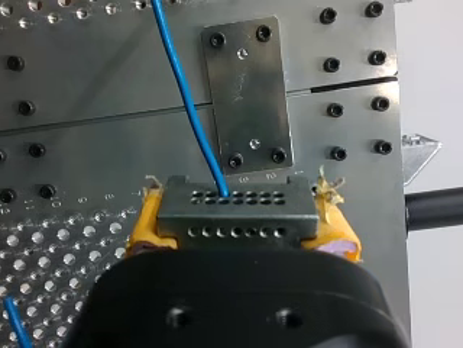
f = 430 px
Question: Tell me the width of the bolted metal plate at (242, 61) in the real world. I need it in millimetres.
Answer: Probably around 49 mm.

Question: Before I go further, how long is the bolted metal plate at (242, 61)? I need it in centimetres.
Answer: It measures roughly 9.9 cm.

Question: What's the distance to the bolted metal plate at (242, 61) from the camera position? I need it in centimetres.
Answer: 29.1 cm or so.

